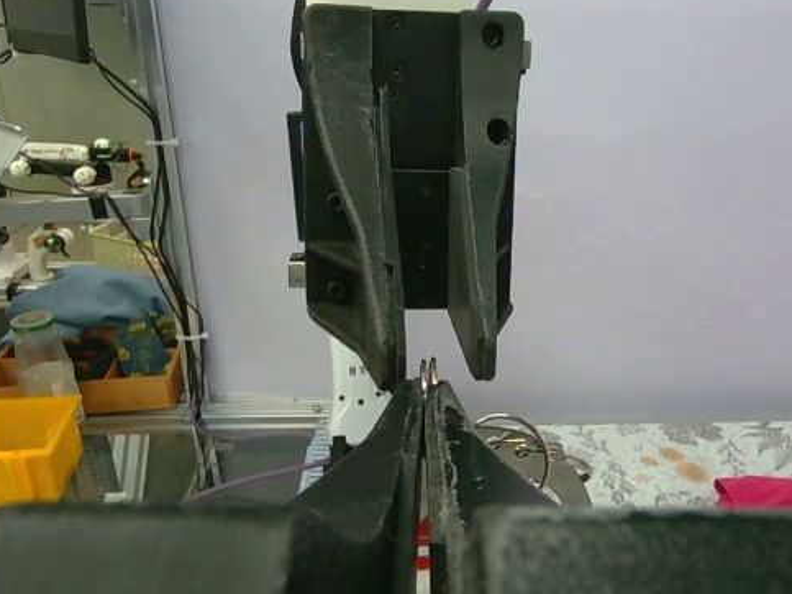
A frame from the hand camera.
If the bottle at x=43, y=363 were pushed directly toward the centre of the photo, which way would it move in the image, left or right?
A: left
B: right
B: right
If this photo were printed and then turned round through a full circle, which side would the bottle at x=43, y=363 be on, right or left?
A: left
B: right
A: left
